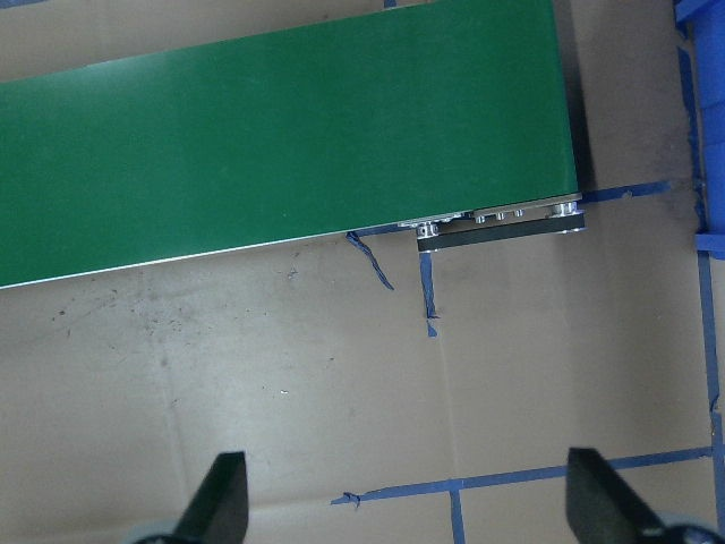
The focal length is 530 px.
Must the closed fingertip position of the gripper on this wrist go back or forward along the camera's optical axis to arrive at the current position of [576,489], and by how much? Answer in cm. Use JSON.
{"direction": "back", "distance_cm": 2.1}

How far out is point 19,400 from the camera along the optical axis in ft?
1.59

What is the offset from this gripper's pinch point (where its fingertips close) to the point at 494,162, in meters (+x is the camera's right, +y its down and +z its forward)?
(0.082, -0.137, 0.222)

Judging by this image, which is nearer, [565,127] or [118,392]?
[565,127]

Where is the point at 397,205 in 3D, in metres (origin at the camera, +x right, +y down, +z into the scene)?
(0.024, -0.049, 0.386)

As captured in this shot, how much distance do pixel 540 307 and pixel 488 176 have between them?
0.14 meters

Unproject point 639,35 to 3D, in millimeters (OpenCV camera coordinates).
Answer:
(230, -198, 440)

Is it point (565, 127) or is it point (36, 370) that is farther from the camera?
point (36, 370)

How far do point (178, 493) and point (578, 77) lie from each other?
0.51 m

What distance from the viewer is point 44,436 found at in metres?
0.49

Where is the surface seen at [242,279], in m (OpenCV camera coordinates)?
(-0.108, 0.006, 0.468)

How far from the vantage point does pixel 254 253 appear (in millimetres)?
466

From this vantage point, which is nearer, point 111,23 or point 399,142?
point 399,142

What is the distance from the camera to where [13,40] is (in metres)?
0.46

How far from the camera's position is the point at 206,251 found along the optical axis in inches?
15.56

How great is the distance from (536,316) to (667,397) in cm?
13.8

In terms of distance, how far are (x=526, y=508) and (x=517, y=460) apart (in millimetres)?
46

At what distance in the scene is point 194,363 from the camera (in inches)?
18.76

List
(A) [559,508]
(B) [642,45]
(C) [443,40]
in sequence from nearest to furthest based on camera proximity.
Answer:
1. (C) [443,40]
2. (B) [642,45]
3. (A) [559,508]

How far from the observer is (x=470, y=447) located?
18.72 inches

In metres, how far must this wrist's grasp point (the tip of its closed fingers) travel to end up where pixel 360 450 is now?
0.34

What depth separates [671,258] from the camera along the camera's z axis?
456mm

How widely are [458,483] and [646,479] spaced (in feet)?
0.55

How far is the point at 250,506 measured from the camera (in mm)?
487

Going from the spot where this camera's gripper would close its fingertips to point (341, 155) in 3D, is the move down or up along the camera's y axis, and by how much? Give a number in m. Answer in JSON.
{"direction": "up", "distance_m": 0.143}

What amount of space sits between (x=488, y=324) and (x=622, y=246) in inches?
5.24

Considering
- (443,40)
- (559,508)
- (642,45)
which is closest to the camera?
(443,40)
